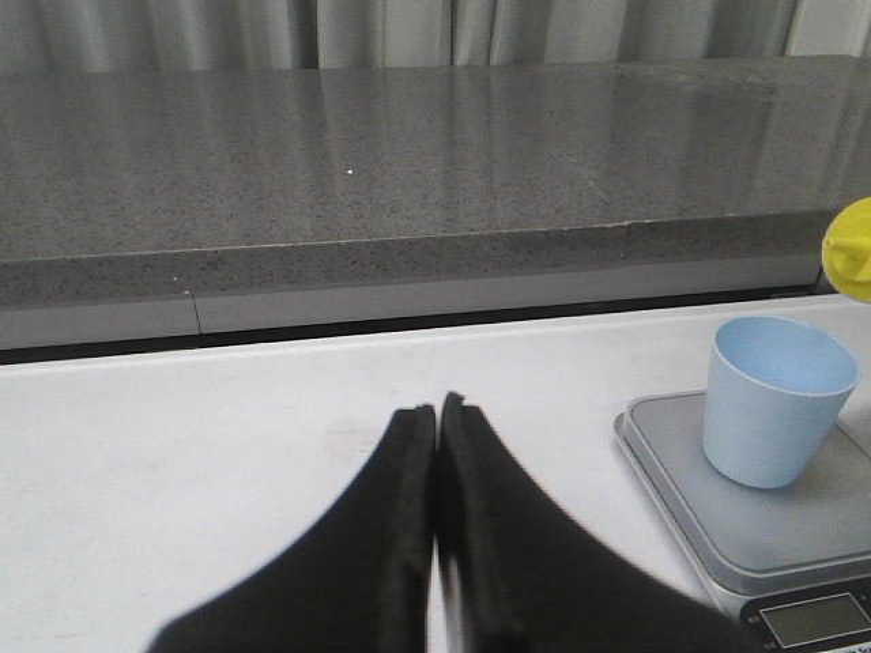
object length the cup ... 3.9 in
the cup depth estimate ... 14.6 in
